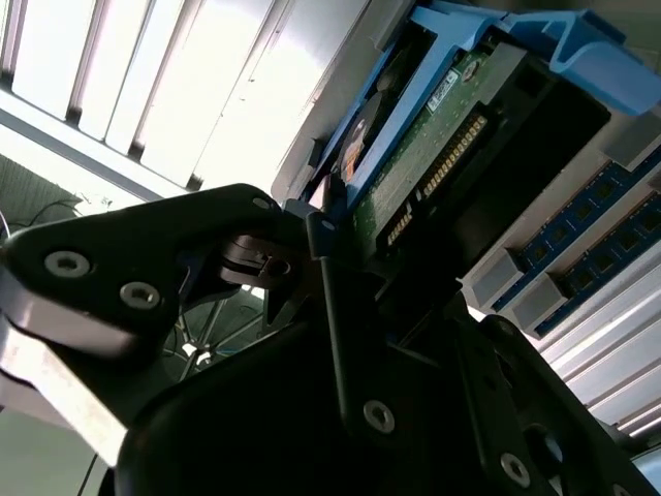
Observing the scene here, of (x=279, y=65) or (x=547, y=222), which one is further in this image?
(x=547, y=222)

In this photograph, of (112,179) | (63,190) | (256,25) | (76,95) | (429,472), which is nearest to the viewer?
(429,472)

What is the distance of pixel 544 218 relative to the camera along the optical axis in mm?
245

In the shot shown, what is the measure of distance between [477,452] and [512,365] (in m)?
0.048

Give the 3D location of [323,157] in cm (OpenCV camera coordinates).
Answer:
(-0.3, -4.8, 22.1)

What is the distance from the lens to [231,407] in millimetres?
65

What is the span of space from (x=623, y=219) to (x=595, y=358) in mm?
129

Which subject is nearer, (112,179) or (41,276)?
(41,276)

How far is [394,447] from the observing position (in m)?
0.063

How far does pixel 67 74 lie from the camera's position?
0.231 m

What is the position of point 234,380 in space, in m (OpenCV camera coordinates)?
(-0.016, 0.023, 0.069)

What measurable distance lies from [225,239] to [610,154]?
8.70 inches

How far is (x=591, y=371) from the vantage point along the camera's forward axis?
1.056 ft

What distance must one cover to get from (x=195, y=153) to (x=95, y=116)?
6.2cm

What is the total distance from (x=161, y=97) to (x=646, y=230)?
0.945 feet

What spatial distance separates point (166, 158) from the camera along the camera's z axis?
10.00 inches

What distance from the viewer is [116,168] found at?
0.260 meters

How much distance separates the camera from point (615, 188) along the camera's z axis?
22.0cm

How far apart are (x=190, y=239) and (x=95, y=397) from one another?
0.037m

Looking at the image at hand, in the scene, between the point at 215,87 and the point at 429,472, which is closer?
the point at 429,472

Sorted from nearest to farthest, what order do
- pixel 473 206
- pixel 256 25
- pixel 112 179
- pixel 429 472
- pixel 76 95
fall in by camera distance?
pixel 429 472, pixel 473 206, pixel 256 25, pixel 76 95, pixel 112 179

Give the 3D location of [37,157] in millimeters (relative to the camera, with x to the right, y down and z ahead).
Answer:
(-186, -56, 258)

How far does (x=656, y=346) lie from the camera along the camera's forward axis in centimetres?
30.4
